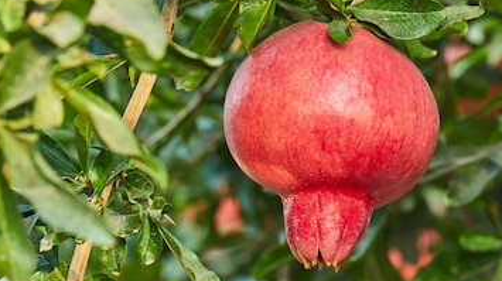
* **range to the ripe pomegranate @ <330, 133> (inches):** 25.4
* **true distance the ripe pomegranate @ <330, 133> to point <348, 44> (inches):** 1.4
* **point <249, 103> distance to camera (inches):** 25.8
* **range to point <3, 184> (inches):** 23.4
